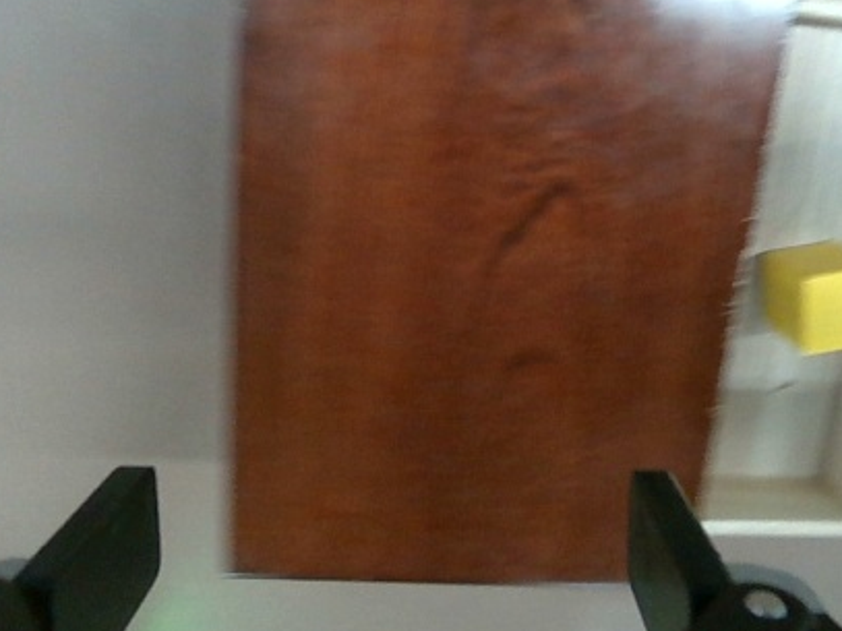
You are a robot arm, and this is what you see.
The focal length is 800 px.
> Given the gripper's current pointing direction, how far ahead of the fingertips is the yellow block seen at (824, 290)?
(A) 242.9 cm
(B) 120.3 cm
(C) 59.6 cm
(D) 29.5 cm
D
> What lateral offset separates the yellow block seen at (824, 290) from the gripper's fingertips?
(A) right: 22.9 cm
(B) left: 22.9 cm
A
